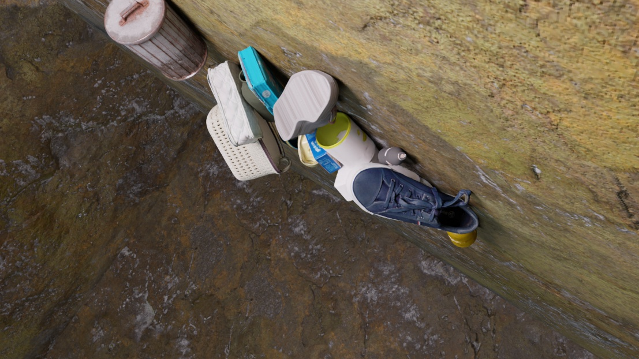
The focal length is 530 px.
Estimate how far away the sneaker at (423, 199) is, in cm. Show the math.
Edge pixels: (352, 183), (478, 218)
Physical span across the view ≈ 26.0 cm
Apparent span = √((478 − 352)² + (218 − 183)²) = 131 px
Depth = focal length × physical span / apparent span = 530 × 26.0 / 131 = 105.2 cm
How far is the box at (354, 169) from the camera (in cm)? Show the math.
Edge pixels: (335, 179), (406, 155)
Physical span across the view ≈ 16.2 cm
Apparent span = √((406 − 335)² + (179 − 155)²) = 75 px
Depth = focal length × physical span / apparent span = 530 × 16.2 / 75 = 114.5 cm
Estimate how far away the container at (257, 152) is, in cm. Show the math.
Edge pixels: (215, 105), (254, 179)
Physical span across the view ≈ 22.5 cm
Apparent span = √((254 − 215)² + (179 − 105)²) = 84 px
Depth = focal length × physical span / apparent span = 530 × 22.5 / 84 = 142.0 cm
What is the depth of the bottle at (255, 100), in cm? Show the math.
Edge pixels: (239, 74), (272, 121)
Physical span across the view ≈ 13.4 cm
Apparent span = √((272 − 239)² + (121 − 74)²) = 57 px
Depth = focal length × physical span / apparent span = 530 × 13.4 / 57 = 124.6 cm
